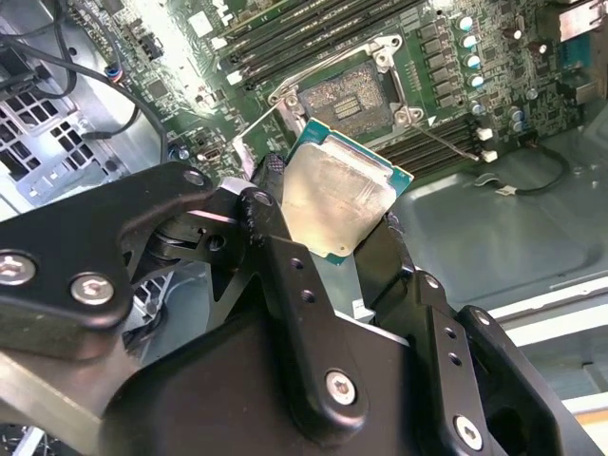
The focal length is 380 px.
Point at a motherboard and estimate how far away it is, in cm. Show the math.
Pixel: (433, 83)
Edges: (132, 90), (597, 90)
Apparent span = 597 − 132 = 465 px
True span ≈ 32.6 cm
Depth = focal length × true span ÷ apparent span = 380 × 32.6 ÷ 465 = 26.6 cm
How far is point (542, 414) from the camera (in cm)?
8.2
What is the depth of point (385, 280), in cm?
12.8
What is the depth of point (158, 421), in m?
0.051
